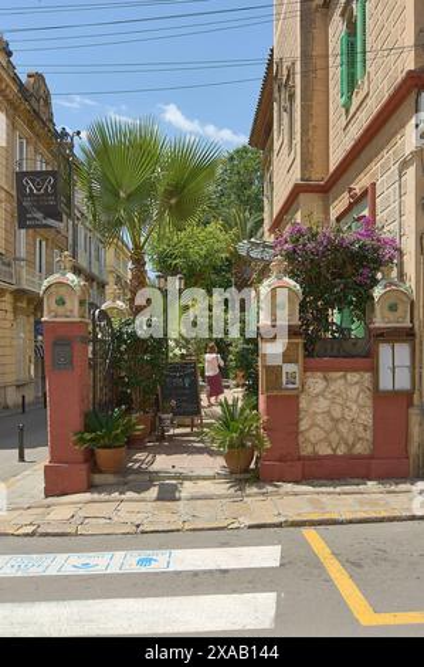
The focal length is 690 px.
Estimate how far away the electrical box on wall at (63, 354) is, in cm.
913.3
